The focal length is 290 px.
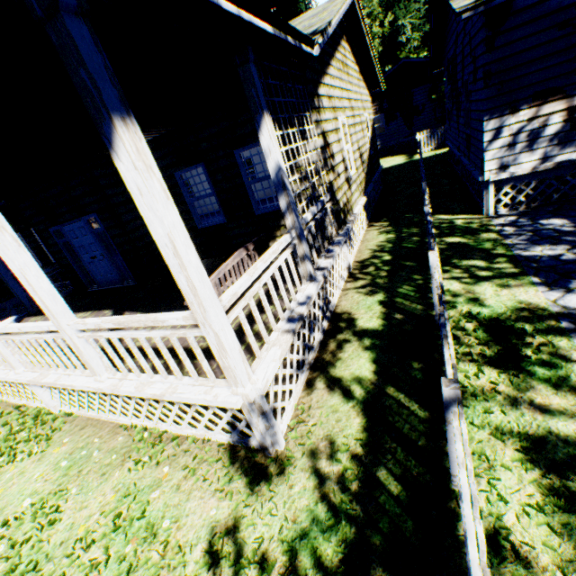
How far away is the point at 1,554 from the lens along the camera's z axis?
11.4 feet

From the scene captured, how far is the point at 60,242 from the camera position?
9.37m

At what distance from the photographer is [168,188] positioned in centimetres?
816

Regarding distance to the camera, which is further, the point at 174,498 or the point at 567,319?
the point at 567,319

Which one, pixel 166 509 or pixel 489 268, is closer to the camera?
pixel 166 509

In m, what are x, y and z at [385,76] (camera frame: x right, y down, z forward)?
(7.87, -17.08, 23.20)

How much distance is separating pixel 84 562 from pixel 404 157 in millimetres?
26555

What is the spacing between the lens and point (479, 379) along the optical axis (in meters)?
3.63

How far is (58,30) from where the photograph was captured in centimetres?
179

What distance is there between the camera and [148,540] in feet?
10.3

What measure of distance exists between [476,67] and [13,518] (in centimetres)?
1244

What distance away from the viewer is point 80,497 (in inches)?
152

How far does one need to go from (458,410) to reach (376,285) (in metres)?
4.58

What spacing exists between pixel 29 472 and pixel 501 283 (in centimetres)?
854

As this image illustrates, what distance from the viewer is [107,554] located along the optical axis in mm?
3117

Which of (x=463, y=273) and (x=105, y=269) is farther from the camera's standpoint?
(x=105, y=269)

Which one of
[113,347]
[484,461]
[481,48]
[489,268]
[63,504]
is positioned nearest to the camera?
[484,461]

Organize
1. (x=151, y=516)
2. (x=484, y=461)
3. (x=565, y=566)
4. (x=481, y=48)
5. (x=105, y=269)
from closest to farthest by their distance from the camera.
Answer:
(x=565, y=566)
(x=484, y=461)
(x=151, y=516)
(x=481, y=48)
(x=105, y=269)

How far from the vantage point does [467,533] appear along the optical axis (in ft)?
5.20

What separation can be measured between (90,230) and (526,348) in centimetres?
1044

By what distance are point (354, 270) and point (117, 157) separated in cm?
617

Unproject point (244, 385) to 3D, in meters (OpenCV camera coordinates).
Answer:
(-0.46, 1.02, 3.01)

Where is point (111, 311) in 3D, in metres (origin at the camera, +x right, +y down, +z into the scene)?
(-4.43, 0.60, 7.22)
